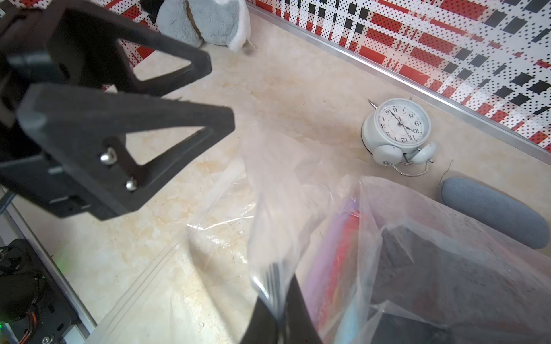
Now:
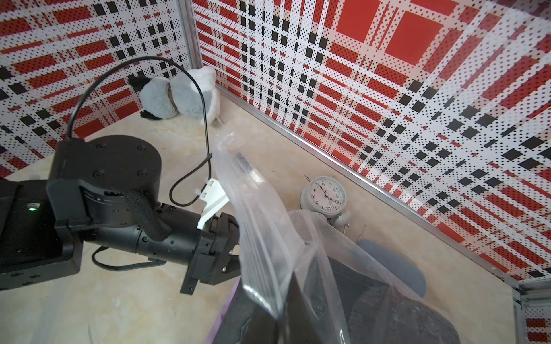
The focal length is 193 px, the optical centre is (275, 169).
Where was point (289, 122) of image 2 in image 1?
[340, 36]
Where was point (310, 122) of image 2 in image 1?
[371, 29]
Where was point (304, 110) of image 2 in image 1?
[363, 10]
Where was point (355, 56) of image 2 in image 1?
out of view
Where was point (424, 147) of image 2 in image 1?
out of view
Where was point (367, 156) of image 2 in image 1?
[457, 65]
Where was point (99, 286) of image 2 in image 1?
[155, 231]
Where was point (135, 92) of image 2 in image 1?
[152, 23]
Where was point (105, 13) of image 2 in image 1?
out of view
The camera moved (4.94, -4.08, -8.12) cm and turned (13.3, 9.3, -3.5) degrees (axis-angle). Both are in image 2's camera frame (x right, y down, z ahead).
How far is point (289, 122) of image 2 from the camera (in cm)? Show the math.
Same point in image 1: (340, 36)
Lens distortion: small, but non-square pixels can throw off triangulation
Depth by eye ≈ 67.6 cm
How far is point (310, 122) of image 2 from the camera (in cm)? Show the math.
Same point in image 1: (371, 29)
Lens distortion: small, but non-square pixels can throw off triangulation
Depth by eye ≈ 62.6 cm
